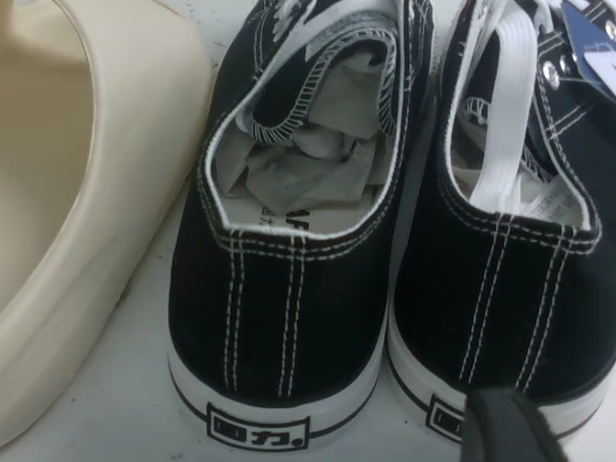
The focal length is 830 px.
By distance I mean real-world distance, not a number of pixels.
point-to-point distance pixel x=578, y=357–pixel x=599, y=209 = 4 centimeters.
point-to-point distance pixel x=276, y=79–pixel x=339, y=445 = 11 centimeters.
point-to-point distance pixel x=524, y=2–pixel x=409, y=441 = 14 centimeters.
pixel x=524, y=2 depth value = 27 centimeters.
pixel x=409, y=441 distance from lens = 25 centimeters.
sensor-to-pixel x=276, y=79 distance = 26 centimeters.
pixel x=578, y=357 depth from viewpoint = 22 centimeters.
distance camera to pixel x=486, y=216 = 20 centimeters.
